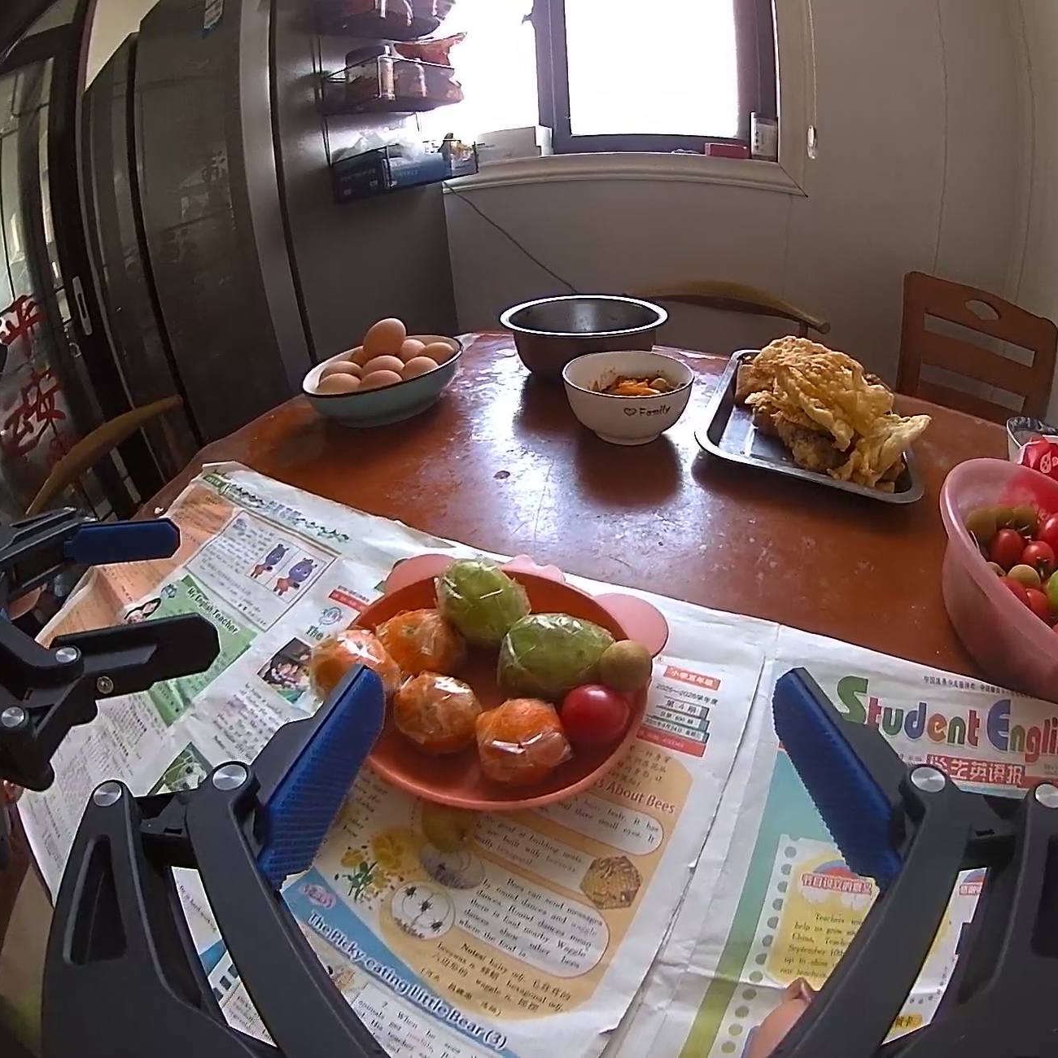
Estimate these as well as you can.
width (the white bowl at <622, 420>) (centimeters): 10
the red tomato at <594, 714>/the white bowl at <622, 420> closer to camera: red tomato
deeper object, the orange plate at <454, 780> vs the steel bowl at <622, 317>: steel bowl
